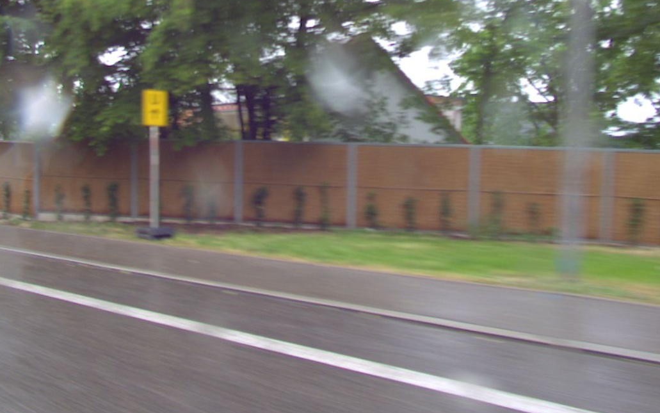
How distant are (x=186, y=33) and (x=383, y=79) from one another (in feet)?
44.4

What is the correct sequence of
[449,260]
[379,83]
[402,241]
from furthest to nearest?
[379,83], [402,241], [449,260]

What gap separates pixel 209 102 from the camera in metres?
14.8

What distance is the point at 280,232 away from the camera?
13.2 metres

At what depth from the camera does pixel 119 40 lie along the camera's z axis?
12770mm

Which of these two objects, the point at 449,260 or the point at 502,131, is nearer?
the point at 449,260

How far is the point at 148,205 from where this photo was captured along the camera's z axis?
1433 cm

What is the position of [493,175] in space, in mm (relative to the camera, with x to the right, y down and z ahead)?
(3273, -629, 13269)

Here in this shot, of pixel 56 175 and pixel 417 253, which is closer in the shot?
pixel 417 253

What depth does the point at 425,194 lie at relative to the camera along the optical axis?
1352 cm

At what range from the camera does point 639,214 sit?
42.0ft

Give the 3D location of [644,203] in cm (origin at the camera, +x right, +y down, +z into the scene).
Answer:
(594, -9, 1276)

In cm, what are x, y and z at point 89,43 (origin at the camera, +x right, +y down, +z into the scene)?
(-476, -313, 1208)

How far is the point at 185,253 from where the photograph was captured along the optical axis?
9.52 m

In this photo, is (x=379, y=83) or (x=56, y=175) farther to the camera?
(x=379, y=83)

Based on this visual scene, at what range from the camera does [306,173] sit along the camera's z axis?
1376cm

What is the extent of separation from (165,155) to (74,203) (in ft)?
8.38

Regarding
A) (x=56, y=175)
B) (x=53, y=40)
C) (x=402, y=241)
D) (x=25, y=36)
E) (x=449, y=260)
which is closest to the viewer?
(x=449, y=260)

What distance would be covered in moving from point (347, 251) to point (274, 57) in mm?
5159

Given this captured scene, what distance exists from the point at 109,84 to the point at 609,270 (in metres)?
11.6

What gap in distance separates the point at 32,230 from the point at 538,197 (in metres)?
10.3

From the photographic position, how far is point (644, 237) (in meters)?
12.8

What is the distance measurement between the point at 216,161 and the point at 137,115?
2097mm
